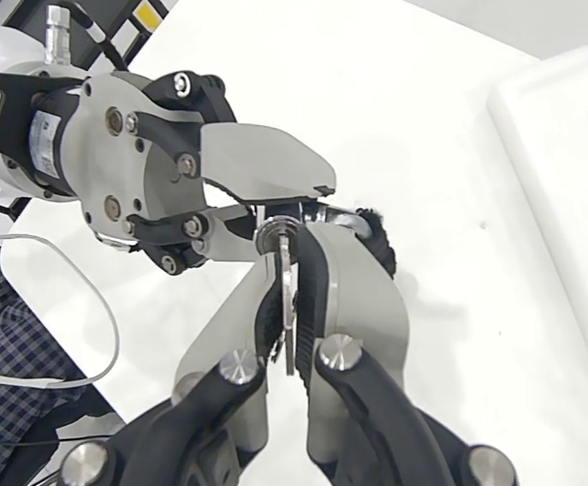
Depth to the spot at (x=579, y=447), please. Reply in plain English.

The distance from the camera to the spot at (x=579, y=447) is 342 mm.

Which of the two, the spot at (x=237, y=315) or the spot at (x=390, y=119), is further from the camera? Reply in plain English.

Depth comparison of the spot at (x=237, y=315) and the spot at (x=390, y=119): the farther is the spot at (x=390, y=119).

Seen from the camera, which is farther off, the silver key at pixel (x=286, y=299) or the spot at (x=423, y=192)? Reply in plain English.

In this photo, of the silver key at pixel (x=286, y=299) and the spot at (x=423, y=192), the more distant one is the spot at (x=423, y=192).

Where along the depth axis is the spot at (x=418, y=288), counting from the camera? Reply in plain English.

The spot at (x=418, y=288) lies at roughly 414 mm from the camera.

